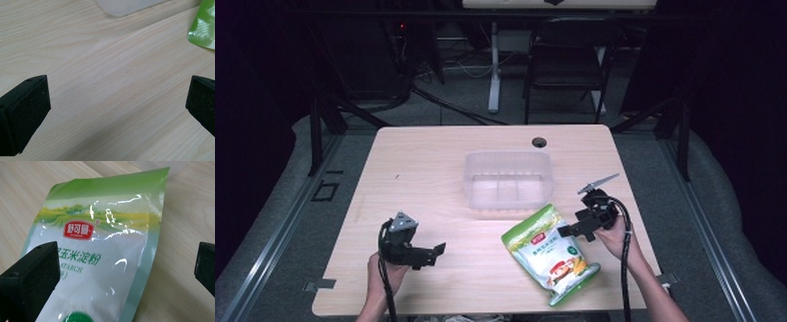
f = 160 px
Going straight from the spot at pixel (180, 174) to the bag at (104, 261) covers 11.8 cm.
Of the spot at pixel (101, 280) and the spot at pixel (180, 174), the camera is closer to the spot at pixel (101, 280).
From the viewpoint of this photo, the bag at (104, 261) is 13.6 cm away.
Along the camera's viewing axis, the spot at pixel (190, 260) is 13.9 cm out.
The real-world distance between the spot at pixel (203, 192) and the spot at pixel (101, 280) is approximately 12.4 cm.
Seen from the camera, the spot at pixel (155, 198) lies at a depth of 12.9 cm.
